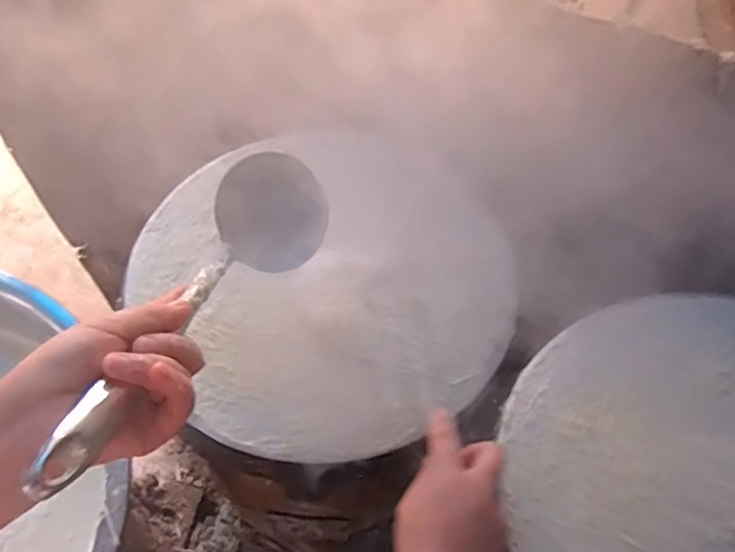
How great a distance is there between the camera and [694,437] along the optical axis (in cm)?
51.5

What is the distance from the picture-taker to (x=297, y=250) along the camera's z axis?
0.52 m

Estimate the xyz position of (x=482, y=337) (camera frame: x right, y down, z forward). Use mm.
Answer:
(103, 60, 573)

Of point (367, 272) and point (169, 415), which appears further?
point (367, 272)

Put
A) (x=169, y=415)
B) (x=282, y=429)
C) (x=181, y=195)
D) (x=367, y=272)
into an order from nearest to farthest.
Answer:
(x=169, y=415) < (x=282, y=429) < (x=367, y=272) < (x=181, y=195)

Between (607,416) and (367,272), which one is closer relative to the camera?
(607,416)

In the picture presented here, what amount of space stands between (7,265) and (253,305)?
1558mm

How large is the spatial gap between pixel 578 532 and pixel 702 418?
149mm

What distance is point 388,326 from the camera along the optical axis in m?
0.57

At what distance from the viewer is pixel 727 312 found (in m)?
0.59

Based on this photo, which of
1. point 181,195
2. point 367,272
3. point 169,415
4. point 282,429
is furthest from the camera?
point 181,195

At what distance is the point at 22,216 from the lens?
1.80 meters

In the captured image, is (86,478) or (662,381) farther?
(86,478)

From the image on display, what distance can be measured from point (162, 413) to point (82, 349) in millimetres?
52

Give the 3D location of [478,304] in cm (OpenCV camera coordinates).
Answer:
(10.1, 3.0, 58.8)

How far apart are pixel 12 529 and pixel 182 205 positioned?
403 mm

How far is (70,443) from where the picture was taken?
0.879 feet

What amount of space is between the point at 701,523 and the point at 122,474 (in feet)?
1.72

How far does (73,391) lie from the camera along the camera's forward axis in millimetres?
297

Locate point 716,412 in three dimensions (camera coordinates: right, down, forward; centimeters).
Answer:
(28.9, 11.8, 53.2)

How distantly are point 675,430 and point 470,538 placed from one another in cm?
21.9

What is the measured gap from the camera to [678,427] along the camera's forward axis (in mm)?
519

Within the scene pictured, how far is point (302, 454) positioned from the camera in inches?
20.05
